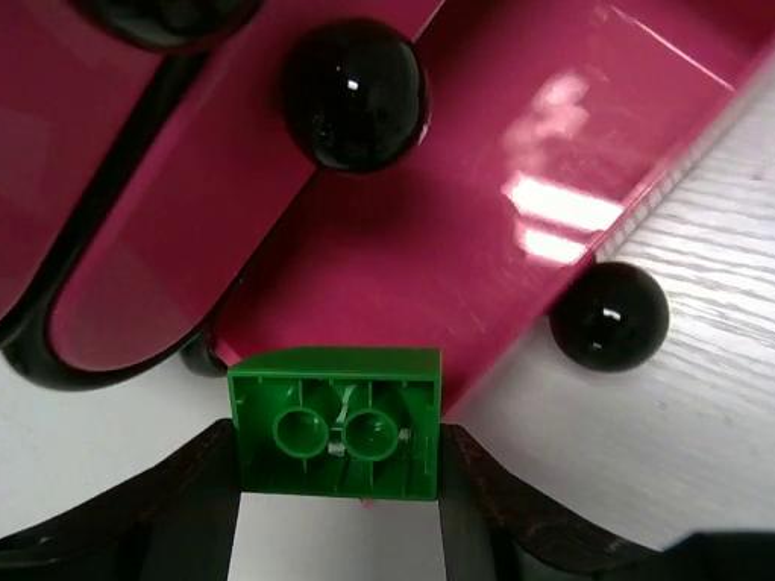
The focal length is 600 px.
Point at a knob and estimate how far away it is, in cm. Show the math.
Location: (354, 84)
Edge pixels: (282, 95), (425, 95)
Span in the image = 425 - 282 = 143 px
Actual span ≈ 2.9 cm
Distance = focal length × actual span / span in the image = 600 × 2.9 / 143 = 12.2 cm
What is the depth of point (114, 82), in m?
0.097
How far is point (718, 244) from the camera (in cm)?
17.9
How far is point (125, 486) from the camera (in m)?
0.100
